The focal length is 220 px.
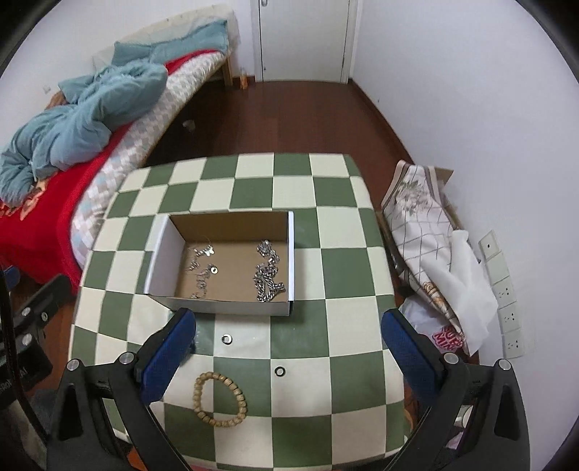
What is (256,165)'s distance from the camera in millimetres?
441

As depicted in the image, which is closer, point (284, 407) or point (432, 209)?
point (284, 407)

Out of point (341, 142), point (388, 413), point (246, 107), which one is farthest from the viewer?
point (246, 107)

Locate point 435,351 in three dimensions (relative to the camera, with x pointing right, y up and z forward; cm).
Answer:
(5.7, -4.1, 6.5)

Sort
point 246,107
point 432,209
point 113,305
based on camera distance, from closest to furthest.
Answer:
point 113,305 → point 432,209 → point 246,107

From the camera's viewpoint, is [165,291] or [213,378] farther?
[165,291]

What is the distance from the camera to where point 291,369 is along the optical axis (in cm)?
25.6

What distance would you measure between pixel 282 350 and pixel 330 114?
162.7 cm

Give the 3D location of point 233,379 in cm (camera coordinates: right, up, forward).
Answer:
(-7.0, -17.2, 24.7)

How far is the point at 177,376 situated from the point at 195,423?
0.071 metres

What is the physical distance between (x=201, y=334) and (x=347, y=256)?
0.804 ft

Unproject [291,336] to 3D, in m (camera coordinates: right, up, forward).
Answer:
(0.005, -0.118, 0.279)

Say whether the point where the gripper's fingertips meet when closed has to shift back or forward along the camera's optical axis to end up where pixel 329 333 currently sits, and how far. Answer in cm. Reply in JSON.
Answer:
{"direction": "forward", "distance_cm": 15.1}

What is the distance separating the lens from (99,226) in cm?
36.6

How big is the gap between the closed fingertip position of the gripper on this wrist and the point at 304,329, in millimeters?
172

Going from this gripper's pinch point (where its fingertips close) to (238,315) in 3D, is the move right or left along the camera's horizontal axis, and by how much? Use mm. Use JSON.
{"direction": "left", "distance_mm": 69}

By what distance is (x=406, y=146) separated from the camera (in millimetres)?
1091

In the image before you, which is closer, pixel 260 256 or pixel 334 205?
pixel 260 256

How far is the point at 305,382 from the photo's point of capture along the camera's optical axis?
24.7cm

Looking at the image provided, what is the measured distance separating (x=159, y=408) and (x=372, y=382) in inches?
11.88

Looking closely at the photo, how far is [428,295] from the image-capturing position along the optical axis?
1.804ft

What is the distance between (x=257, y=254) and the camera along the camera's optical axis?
0.337m

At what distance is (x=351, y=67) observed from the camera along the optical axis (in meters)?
1.646

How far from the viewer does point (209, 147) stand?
1.199 metres

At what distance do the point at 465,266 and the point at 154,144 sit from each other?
106.5 cm

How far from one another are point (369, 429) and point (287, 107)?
1815 mm

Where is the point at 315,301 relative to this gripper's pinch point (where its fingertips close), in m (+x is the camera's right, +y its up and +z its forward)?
(0.037, -0.040, 0.174)
